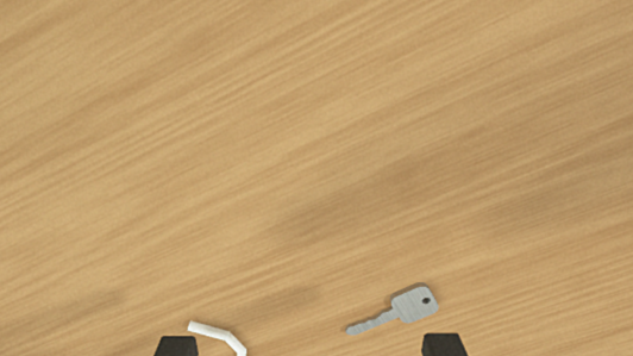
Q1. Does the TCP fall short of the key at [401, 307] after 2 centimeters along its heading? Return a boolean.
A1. True

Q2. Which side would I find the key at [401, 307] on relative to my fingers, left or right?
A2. Right

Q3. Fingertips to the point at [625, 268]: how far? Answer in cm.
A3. 15.2 centimeters

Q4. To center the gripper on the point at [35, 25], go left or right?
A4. Left

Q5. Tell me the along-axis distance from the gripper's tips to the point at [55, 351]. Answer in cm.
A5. 5.1 centimeters

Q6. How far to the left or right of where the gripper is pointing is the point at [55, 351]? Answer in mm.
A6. Left by 131 millimeters

